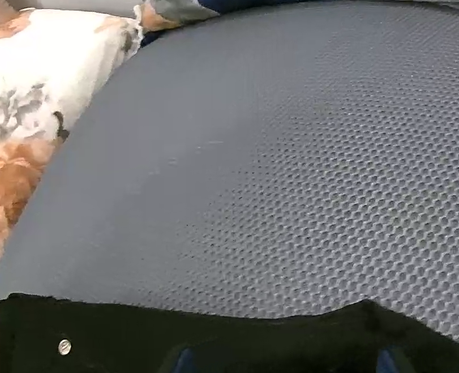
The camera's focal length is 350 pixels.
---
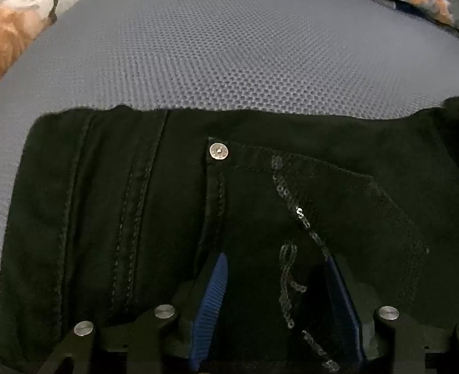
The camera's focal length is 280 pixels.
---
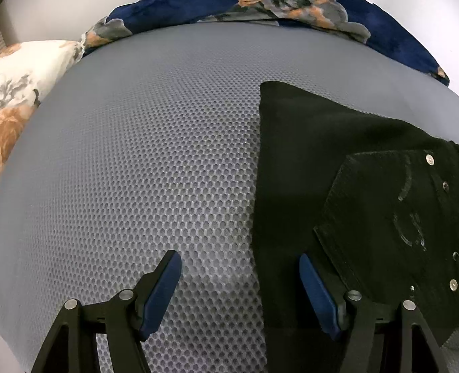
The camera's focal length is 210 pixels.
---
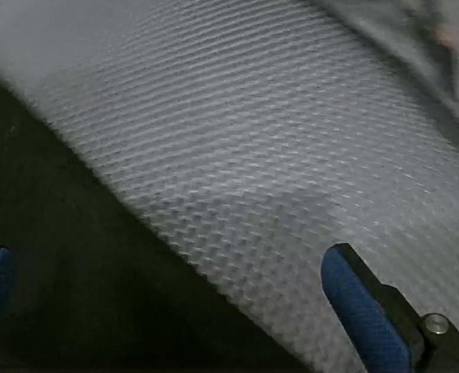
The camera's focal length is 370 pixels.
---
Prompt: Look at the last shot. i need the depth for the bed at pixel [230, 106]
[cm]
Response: 17.8 cm

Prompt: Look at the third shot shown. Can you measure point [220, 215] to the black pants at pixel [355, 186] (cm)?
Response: 9.7 cm

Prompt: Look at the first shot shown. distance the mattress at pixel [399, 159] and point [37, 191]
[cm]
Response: 43.1 cm

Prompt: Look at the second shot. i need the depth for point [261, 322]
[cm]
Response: 12.2 cm

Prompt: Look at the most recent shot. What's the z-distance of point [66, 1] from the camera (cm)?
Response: 22.1 cm

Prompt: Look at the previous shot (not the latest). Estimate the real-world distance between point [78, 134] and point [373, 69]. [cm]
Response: 47.0 cm

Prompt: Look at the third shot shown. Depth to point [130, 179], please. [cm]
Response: 16.6 cm

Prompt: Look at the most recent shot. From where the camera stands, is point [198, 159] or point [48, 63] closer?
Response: Point [198, 159]

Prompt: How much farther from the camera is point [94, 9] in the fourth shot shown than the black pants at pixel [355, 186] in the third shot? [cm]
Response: 9.2 cm

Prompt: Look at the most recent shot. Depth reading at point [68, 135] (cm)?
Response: 18.4 cm

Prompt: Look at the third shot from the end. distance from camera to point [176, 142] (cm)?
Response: 15.5 cm

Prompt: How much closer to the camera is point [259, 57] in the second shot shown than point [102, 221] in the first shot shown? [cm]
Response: 5.2 cm

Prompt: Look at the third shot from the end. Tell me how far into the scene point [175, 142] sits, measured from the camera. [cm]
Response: 15.5 cm

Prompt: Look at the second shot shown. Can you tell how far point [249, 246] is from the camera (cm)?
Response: 13.6 cm

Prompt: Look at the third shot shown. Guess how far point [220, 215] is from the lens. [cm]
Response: 14.9 cm

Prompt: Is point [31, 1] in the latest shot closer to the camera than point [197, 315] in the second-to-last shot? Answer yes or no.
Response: No

